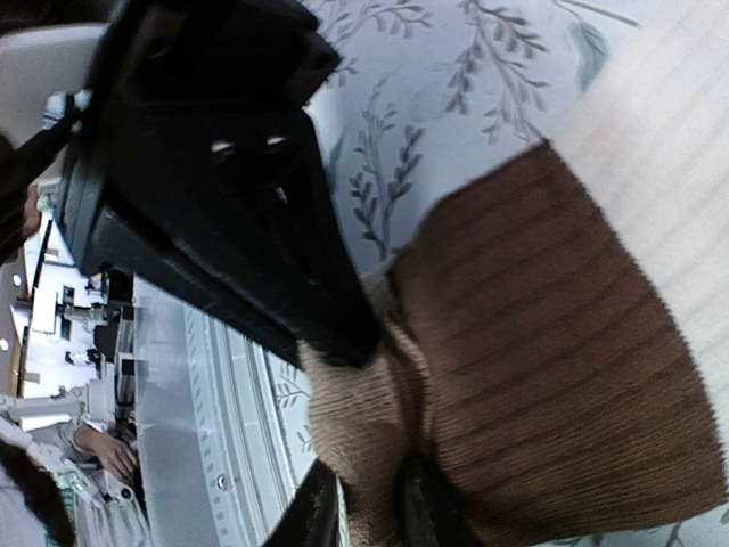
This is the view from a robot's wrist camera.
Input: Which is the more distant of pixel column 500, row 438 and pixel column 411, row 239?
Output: Pixel column 411, row 239 is the farther one.
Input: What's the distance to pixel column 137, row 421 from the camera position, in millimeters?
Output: It's roughly 534 mm from the lens.
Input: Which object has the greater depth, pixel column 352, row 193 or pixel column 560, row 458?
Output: Pixel column 352, row 193 is more distant.
